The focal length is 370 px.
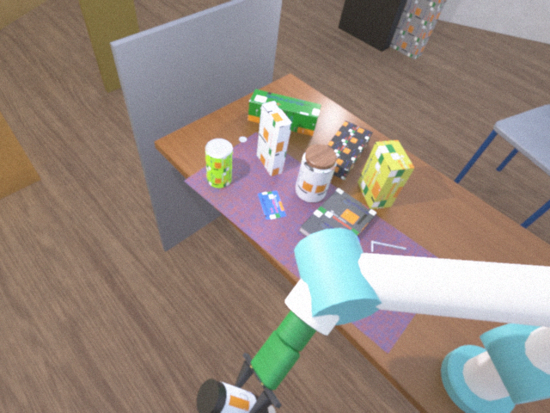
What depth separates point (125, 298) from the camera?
152.3cm

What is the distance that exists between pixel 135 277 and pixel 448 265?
55.27 inches

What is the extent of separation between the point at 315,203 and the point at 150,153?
1.947 feet

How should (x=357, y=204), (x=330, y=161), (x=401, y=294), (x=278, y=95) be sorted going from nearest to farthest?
(x=401, y=294) → (x=330, y=161) → (x=357, y=204) → (x=278, y=95)

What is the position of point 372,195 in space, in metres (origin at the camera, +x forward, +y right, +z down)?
(0.960, 0.249, -0.028)

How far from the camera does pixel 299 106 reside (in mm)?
1093

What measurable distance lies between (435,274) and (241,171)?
63.6cm

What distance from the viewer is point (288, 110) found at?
42.39 inches

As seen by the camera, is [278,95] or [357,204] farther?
[278,95]

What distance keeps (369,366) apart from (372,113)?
1.611 metres

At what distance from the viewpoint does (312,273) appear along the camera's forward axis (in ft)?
1.628

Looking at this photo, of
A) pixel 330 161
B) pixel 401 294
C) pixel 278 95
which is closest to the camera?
pixel 401 294

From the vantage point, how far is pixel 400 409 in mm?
1407

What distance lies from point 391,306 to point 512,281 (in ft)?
0.468

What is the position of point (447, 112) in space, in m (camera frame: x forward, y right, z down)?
(2.554, 1.157, -0.636)

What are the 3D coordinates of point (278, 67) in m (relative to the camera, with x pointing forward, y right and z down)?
(2.676, 0.026, -1.014)

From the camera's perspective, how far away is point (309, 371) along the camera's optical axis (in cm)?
144.5

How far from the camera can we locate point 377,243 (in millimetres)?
915

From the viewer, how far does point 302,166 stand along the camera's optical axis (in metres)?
0.899

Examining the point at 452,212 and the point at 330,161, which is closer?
the point at 330,161

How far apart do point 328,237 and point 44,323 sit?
4.676 ft

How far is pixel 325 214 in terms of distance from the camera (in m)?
0.928
